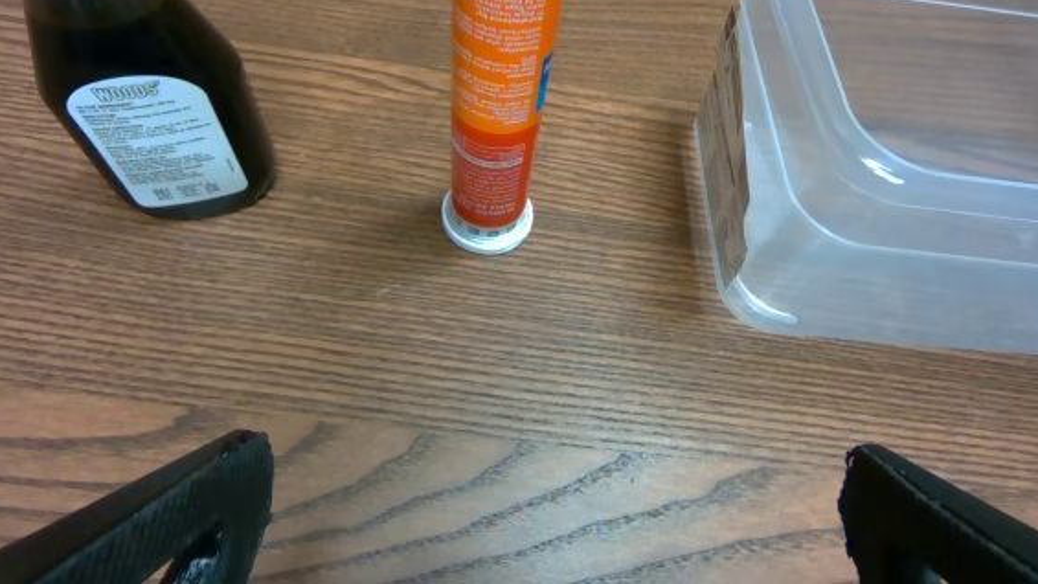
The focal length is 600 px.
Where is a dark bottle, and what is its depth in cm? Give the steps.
Position in the image: (138, 68)
Opposite edges: (54, 110), (190, 4)
Apparent span = sqrt((190 - 54)^2 + (110 - 4)^2) = 172 px
Real span ≈ 4.7 cm
Depth = focal length * real span / apparent span = 600 * 4.7 / 172 = 16.4 cm
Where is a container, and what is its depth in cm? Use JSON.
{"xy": [923, 223], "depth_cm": 15.6}
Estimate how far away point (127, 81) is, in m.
0.157
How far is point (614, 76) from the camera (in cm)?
28.4
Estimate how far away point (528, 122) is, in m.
0.169
